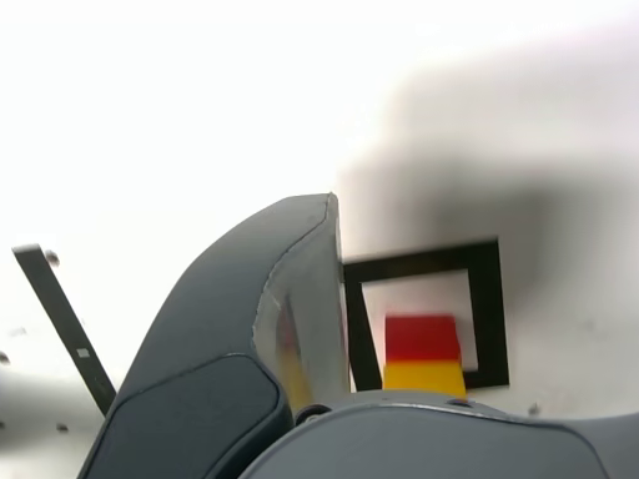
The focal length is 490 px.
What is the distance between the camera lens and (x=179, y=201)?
0.28 metres

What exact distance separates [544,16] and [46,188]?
0.910 feet

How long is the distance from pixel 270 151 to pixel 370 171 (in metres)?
0.05

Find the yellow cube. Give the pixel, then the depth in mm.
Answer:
(423, 377), 251 mm

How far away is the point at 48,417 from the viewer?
0.37 m

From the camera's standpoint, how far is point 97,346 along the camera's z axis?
12.99 inches

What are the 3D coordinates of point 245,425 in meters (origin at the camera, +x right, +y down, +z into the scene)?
(-0.010, 0.025, 0.065)

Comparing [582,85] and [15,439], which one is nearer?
[582,85]

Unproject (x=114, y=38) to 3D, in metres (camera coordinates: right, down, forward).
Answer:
(-0.102, -0.100, 0.244)

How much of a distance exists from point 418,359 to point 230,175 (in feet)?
0.47

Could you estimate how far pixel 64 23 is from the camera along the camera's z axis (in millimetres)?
244

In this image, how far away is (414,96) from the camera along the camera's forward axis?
0.24 metres

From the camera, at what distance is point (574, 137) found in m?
0.24

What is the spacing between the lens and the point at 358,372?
313 millimetres

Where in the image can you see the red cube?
[421,337]

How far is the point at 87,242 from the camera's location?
0.30m

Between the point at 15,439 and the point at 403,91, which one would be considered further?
the point at 15,439

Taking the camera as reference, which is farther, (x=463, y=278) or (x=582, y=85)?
(x=463, y=278)

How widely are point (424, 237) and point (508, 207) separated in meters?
0.05
